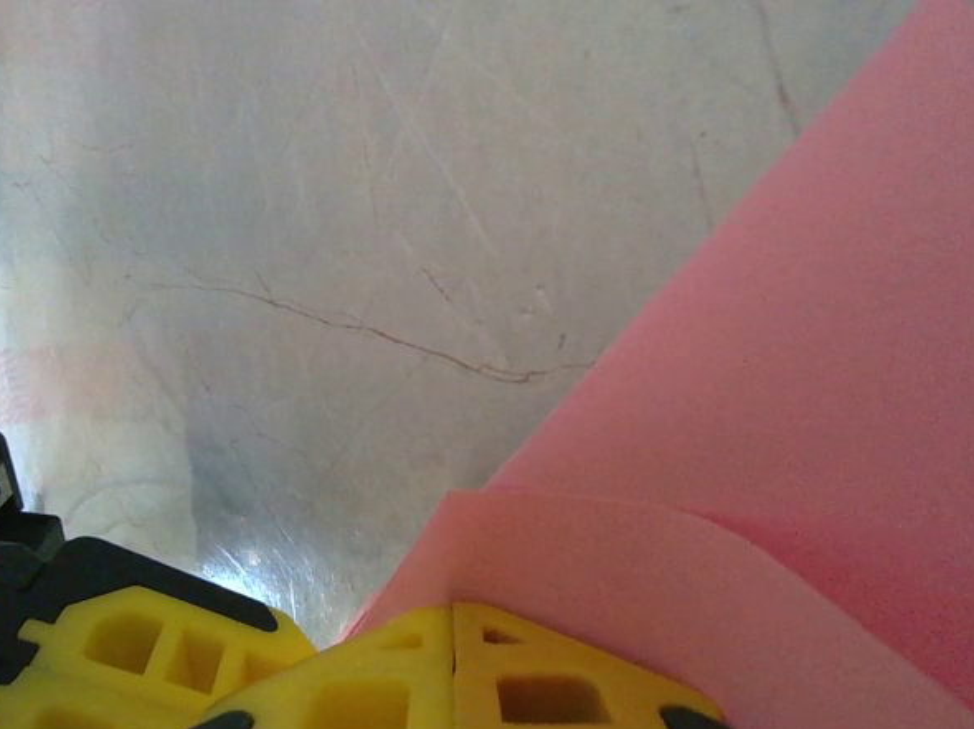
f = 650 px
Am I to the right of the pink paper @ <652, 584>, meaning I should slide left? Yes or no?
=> No.
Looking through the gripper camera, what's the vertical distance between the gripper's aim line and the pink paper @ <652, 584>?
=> 26 mm up.
